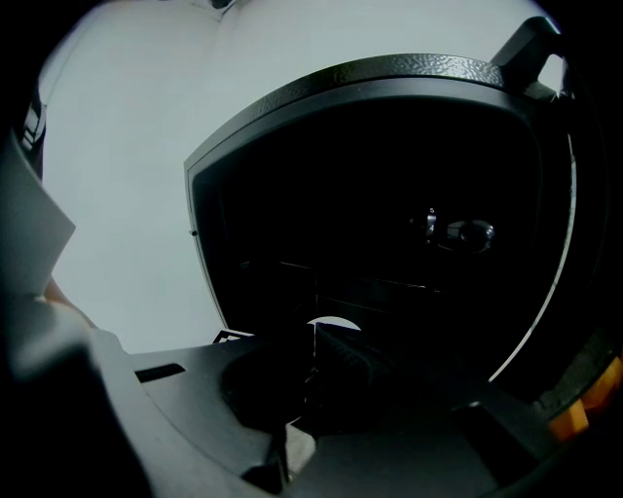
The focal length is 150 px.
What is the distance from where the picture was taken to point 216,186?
0.184 meters

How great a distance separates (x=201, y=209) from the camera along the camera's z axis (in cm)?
17.6

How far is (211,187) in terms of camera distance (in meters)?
0.179

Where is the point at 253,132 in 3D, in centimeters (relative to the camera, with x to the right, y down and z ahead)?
(-4.8, -9.4, 9.5)

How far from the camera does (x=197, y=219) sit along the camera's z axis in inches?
6.85

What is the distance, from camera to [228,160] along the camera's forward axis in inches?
5.11

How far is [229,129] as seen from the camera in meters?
0.103

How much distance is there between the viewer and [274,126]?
8.7 cm

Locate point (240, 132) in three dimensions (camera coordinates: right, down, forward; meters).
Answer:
(-0.062, -0.101, 0.100)

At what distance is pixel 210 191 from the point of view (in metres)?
0.180

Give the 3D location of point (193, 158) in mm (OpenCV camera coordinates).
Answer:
(-157, -120, 142)

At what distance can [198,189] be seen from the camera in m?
0.164
